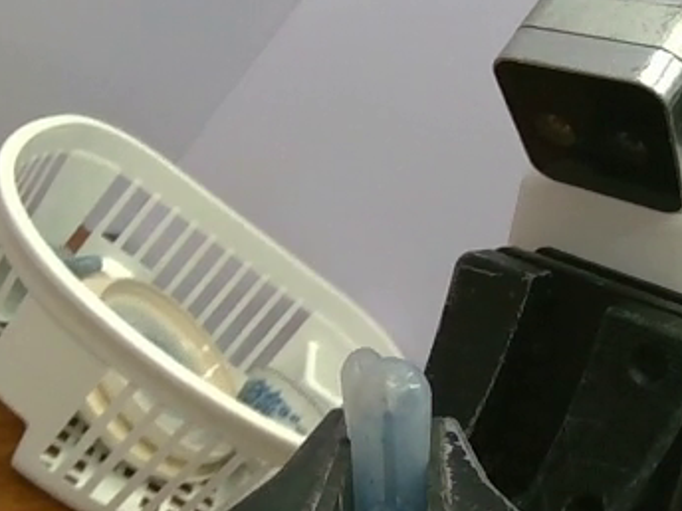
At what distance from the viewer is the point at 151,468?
538 millimetres

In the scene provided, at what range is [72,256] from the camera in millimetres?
722

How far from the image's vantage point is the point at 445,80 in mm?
824

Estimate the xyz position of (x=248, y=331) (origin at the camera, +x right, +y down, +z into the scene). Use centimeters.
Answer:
(-9.5, 8.1, 82.9)

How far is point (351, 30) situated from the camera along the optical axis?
0.882 meters

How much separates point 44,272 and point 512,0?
0.536 m

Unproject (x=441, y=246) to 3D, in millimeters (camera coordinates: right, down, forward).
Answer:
(107, -9, 813)

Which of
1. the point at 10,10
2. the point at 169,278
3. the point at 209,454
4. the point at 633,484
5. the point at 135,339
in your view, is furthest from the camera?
the point at 169,278

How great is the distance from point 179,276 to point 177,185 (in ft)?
0.307

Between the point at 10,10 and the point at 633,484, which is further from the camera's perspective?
the point at 10,10

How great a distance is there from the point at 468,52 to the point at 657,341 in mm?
713

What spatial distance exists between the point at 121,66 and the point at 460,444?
77.1 cm

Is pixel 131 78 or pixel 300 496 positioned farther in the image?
pixel 131 78

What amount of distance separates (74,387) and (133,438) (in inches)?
2.02

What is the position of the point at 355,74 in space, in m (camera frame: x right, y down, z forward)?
(0.019, -0.200, 0.875)

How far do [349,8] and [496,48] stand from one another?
0.183m

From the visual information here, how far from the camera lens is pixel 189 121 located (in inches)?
37.22

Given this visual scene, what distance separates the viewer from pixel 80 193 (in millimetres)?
762

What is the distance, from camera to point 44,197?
74.3 cm

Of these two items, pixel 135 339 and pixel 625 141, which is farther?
pixel 135 339

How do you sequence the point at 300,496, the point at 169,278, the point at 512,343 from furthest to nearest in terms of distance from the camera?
the point at 169,278
the point at 512,343
the point at 300,496

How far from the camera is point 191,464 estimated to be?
1.772 ft

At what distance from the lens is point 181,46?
33.69 inches
